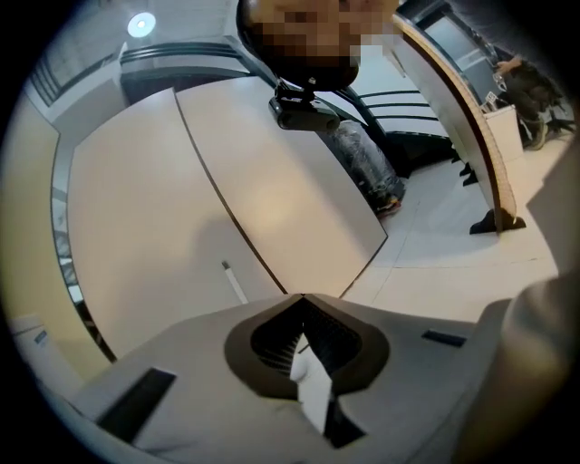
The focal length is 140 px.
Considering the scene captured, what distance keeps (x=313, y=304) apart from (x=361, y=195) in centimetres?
82.9

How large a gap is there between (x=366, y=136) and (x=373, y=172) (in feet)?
1.246

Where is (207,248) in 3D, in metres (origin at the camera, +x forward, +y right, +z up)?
(0.423, -0.301, -0.062)

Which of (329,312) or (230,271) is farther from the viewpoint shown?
(230,271)

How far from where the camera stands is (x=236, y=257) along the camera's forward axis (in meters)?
0.461

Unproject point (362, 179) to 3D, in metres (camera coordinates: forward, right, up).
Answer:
(1.144, 0.613, 0.469)

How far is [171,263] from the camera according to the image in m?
0.361

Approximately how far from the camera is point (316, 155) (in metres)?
0.677

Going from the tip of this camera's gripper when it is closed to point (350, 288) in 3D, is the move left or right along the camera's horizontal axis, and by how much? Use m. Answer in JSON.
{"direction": "right", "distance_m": 0.274}

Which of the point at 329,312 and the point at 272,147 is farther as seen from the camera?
the point at 272,147

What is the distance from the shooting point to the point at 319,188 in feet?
2.139

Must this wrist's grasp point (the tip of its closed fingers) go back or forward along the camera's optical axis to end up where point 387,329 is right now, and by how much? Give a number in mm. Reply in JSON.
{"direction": "back", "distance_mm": 60}

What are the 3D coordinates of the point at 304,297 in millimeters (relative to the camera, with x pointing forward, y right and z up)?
(97, 7, -51)

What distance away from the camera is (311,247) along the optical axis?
59.3cm

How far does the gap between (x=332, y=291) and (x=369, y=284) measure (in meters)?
0.188

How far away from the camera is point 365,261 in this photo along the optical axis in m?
0.713

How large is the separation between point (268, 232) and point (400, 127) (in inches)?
92.31

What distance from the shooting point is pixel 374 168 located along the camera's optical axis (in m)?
1.123

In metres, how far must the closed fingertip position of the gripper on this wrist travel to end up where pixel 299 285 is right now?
0.473

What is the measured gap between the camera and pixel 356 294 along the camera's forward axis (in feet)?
1.917

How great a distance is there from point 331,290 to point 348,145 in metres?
1.159

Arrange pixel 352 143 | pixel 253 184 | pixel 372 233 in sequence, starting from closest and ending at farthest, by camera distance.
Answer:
pixel 253 184, pixel 372 233, pixel 352 143

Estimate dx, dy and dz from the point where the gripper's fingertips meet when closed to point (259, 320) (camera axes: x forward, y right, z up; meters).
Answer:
(-0.043, -0.028, 0.004)

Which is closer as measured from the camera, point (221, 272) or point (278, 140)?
point (221, 272)

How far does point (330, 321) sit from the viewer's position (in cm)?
7.0

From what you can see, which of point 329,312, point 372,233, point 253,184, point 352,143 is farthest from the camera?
point 352,143

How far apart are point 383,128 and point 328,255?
6.875 feet
